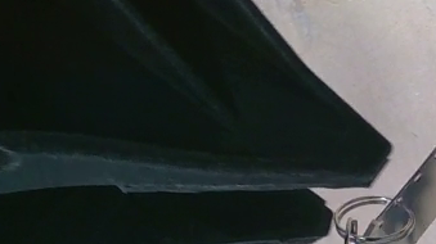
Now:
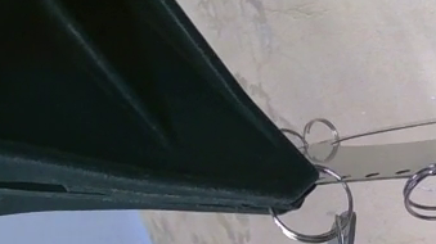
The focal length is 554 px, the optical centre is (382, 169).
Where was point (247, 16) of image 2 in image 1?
[282, 6]
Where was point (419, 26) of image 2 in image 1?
out of view
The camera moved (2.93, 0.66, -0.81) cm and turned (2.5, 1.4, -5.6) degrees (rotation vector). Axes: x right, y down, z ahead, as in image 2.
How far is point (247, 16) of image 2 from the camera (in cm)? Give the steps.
Same point in image 1: (282, 6)
Lens distortion: small
With the camera's turn undone = (282, 6) rotated by (-2.5, -1.4, 5.6) degrees = (284, 22)
Shift in x = 284 − 247 = 37 px
Pixels from centre = 284 − 382 = -98 px
Depth = (focal length × move right − pixels from centre × move ahead) / shift = (554 × 2.93 − (-98) × (-0.81)) / 37 = (1623.22 − 79.38) / 37 = 1543.84 / 37 = 41.7 cm
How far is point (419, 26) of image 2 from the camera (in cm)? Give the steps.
Same point in image 1: out of view, so can't triangulate
Estimated depth ≈ 31.6 cm
